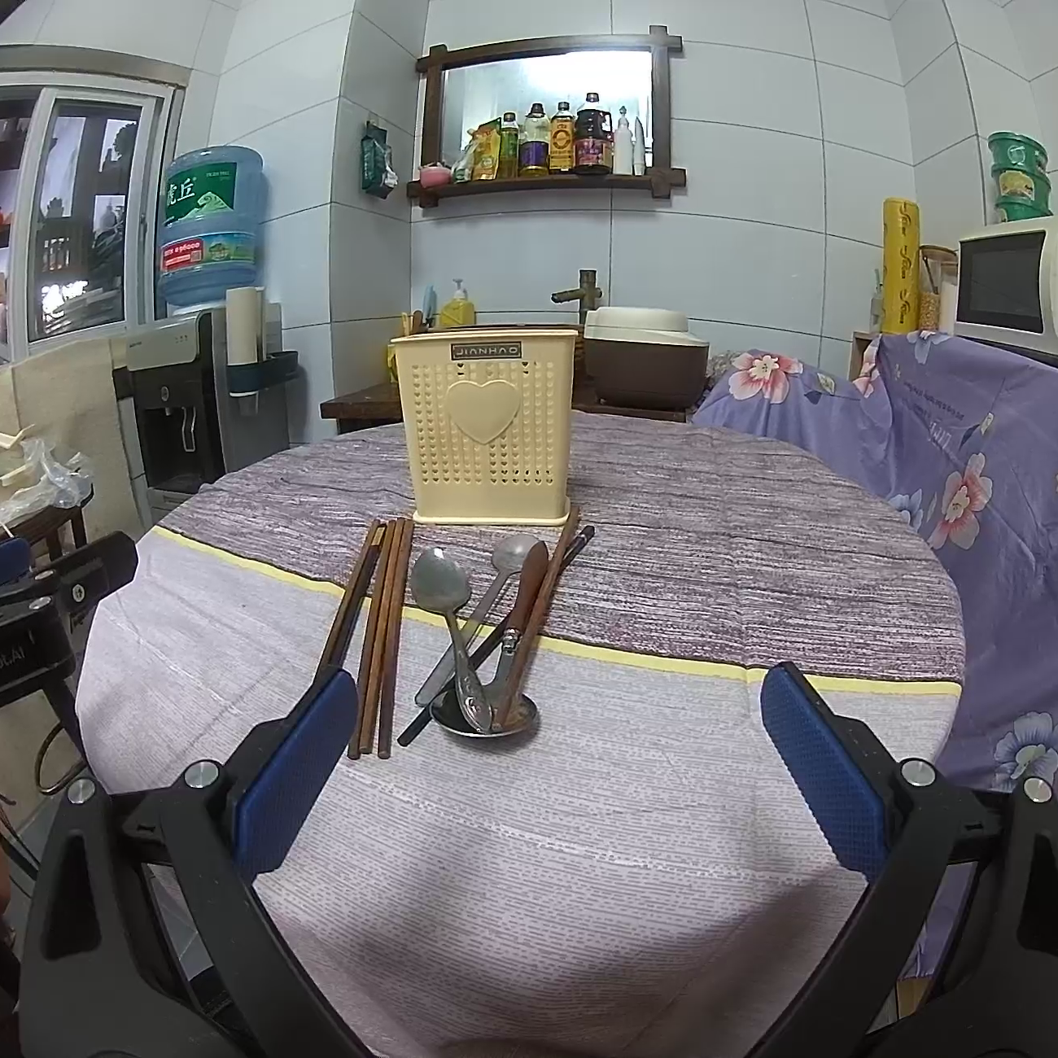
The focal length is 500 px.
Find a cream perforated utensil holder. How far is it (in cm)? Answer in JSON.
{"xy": [487, 435], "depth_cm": 38.0}
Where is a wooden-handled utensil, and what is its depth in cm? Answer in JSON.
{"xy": [521, 610], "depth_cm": 27.8}
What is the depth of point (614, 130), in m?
0.986
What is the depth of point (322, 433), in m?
1.125
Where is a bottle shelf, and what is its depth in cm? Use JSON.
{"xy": [549, 146], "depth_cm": 103.5}
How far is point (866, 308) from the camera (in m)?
1.096
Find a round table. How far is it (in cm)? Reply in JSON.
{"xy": [640, 814], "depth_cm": 16.7}
